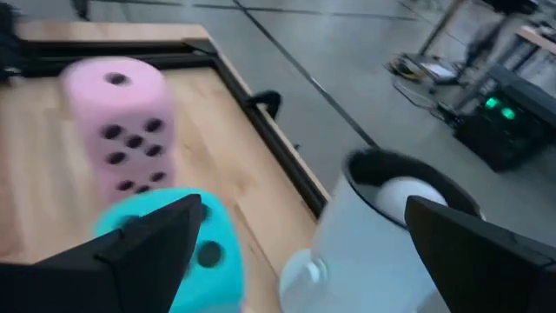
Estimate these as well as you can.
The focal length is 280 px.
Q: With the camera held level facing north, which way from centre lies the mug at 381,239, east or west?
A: East
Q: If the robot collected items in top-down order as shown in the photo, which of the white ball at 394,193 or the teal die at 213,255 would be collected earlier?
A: The white ball
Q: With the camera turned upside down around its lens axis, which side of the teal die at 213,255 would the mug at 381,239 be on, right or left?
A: Left
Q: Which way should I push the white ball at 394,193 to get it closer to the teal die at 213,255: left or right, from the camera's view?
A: Left
